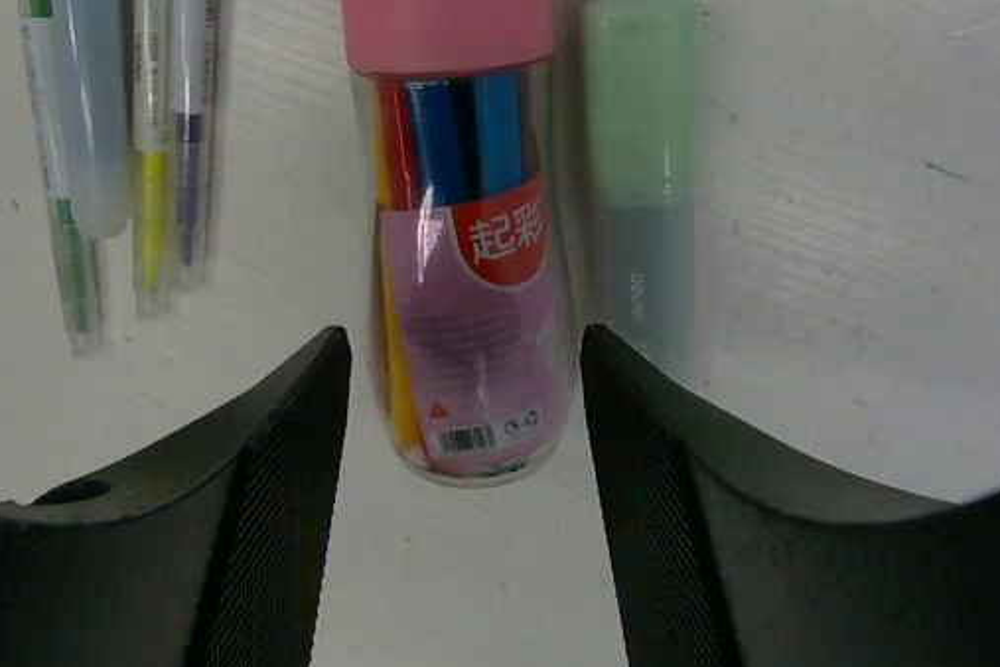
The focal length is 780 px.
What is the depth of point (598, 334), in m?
0.14
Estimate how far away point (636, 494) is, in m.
0.10
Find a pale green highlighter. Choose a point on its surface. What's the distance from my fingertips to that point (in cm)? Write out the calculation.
Where the fingertips would meet: pixel (466, 325), depth ≈ 14.9 cm
Pale green highlighter: pixel (645, 170), depth ≈ 16.9 cm
Ahead = object depth - fingertip depth = 16.9 - 14.9 = 2.0 cm
Right of the fingertips ≈ 3.9 cm
Down from the fingertips ≈ -3.1 cm
Total distance = √(ahead² + right² + down²) = √(2.0² + 3.9² + (-3.1)²) = 5.4 cm
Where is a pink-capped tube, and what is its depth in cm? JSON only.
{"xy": [458, 160], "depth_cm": 14.9}
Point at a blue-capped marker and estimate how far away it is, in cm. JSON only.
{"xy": [79, 2], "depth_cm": 18.0}
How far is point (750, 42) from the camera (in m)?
0.17
